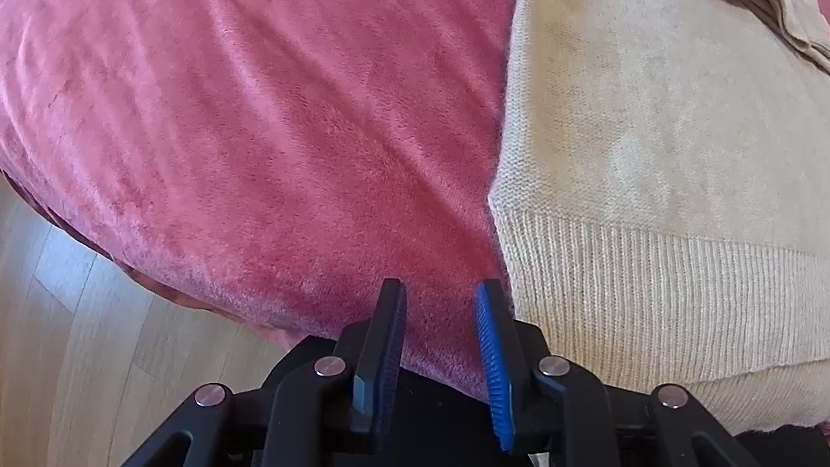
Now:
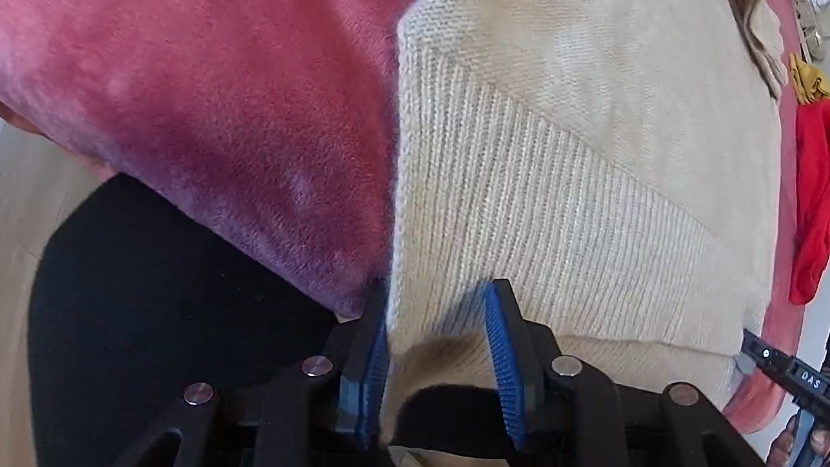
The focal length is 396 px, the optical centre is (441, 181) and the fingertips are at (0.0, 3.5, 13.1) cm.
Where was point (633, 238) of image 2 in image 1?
[721, 289]
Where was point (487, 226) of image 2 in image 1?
[590, 321]
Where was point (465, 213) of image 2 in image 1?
[570, 316]
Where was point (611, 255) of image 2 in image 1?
[703, 311]
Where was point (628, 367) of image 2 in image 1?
[751, 397]
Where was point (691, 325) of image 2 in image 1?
[804, 342]
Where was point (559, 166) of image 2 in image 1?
[637, 258]
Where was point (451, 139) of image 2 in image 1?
[546, 267]
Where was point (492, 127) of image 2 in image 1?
[574, 249]
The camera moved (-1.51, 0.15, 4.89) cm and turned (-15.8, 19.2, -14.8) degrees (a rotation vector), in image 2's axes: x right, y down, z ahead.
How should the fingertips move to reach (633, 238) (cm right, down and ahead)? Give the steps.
Same point in image 1: (721, 289)
Lens distortion: too large to triangulate
Estimated depth ≈ 15.5 cm
Right of the camera ≈ 8.3 cm
Down from the camera ≈ 2.5 cm
Offset = (right, down, depth) − fingertips = (8.3, 2.5, 15.5) − (0.0, 3.5, 13.1) = (8.3, -1.0, 2.4) cm
Between the fingers? no
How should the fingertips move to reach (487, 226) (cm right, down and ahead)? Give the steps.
Same point in image 1: (590, 321)
Lens distortion: too large to triangulate
Estimated depth ≈ 12.0 cm
Right of the camera = (x − centre x) × depth ÷ focal length = (487 − 441) × 12.0 ÷ 396 = 1.4 cm
Down from the camera = (y − centre y) × depth ÷ focal length = (226 − 181) × 12.0 ÷ 396 = 1.4 cm
Offset = (right, down, depth) − fingertips = (1.4, 1.4, 12.0) − (0.0, 3.5, 13.1) = (1.4, -2.1, -1.1) cm
Between the fingers? no
